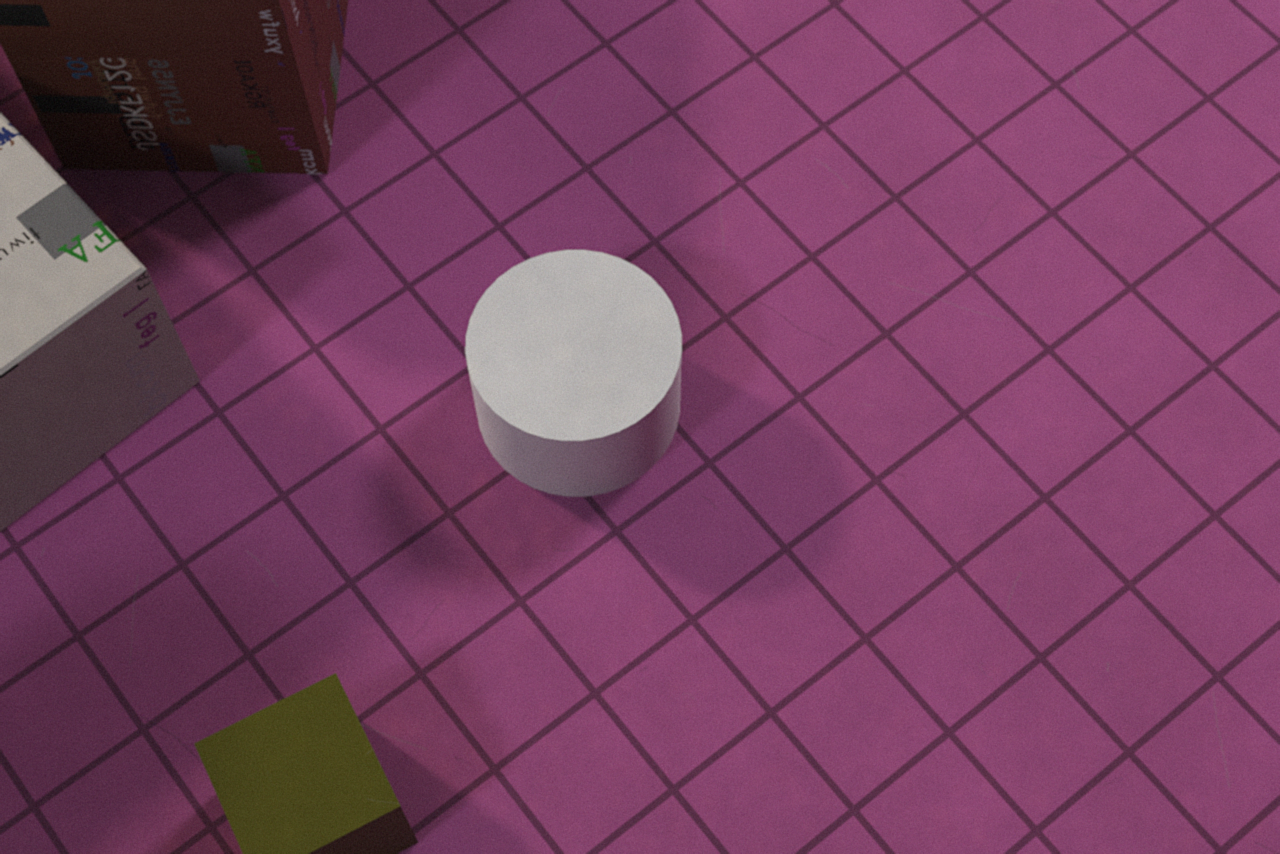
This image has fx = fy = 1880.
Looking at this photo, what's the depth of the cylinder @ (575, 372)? about 39.9 centimeters
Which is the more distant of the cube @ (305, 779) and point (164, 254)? point (164, 254)
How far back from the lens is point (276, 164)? about 45.2 centimeters
